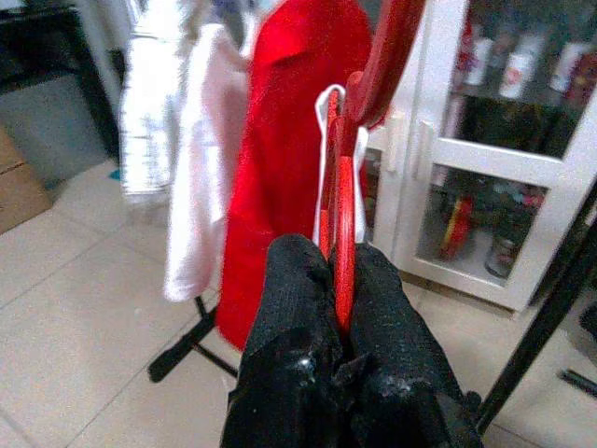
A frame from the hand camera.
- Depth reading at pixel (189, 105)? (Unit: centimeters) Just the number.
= 34.7
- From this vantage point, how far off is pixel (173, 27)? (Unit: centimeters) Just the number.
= 39.8
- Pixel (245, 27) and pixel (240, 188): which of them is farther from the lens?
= pixel (245, 27)
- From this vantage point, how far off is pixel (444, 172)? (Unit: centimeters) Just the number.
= 89.7
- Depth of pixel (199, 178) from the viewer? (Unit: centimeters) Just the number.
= 36.2
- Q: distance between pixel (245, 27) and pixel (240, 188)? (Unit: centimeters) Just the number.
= 24.4
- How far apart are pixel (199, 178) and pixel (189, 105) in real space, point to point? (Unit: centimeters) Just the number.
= 6.8
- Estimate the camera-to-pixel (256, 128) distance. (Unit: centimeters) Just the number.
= 31.2
